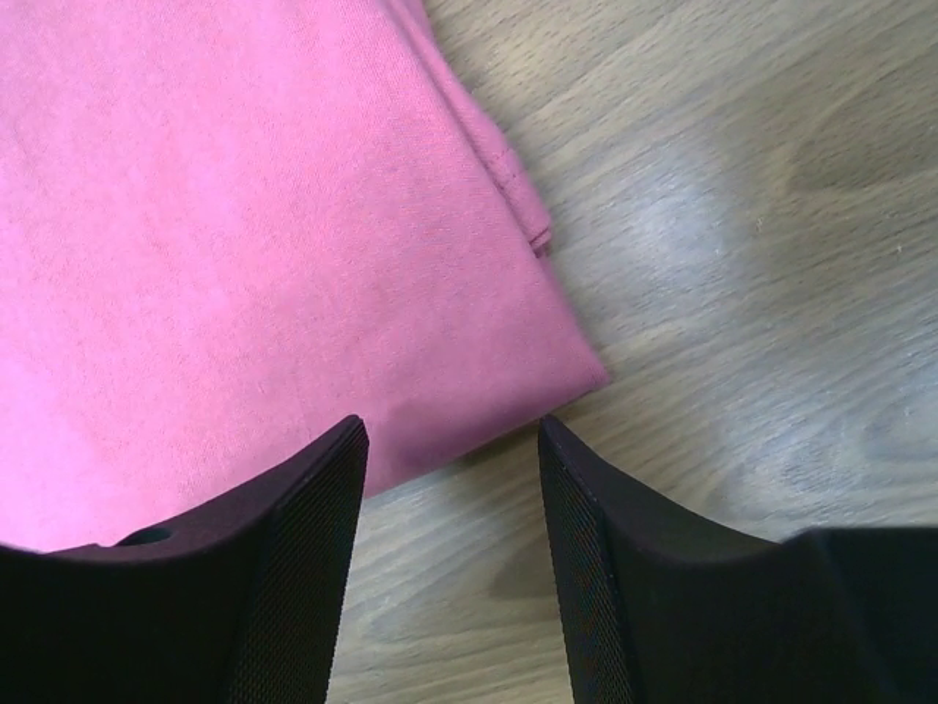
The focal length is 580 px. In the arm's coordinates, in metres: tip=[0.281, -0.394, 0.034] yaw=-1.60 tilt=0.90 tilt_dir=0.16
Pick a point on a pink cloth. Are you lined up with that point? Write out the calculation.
Pink cloth: at (271, 228)
Where the gripper would land, going straight down: (457, 419)
Offset right in the picture ~ -0.048 m
Offset up in the picture ~ 0.053 m
Picture right, in the arm's axes = (cos(yaw), sin(yaw)) = (cos(-1.60), sin(-1.60)) = (-0.029, -1.000)
Picture up, in the arm's axes = (-sin(yaw), cos(yaw)) = (1.000, -0.029)
Move = offset right * picture right + offset up * picture up = -0.048 * (-0.029, -1.000) + 0.053 * (1.000, -0.029) = (0.054, 0.046) m
New position = tip + move = (0.281, -0.394) + (0.054, 0.046) = (0.335, -0.348) m
Distance to move = sqrt(0.054**2 + 0.046**2) = 0.071 m
Lined up (within 0.02 m)? 0.071 >= 0.02, so no
